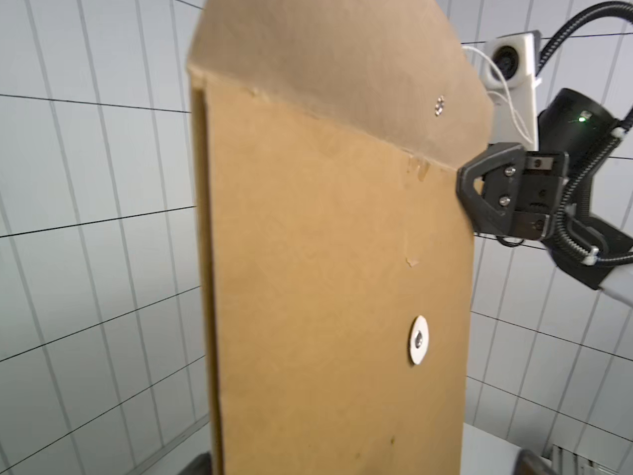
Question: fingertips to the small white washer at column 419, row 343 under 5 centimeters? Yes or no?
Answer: no

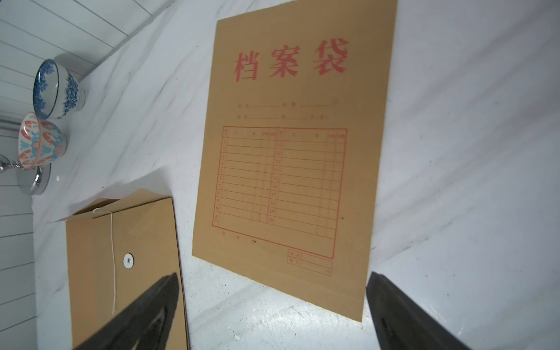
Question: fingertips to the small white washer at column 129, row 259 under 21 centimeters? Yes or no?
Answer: no

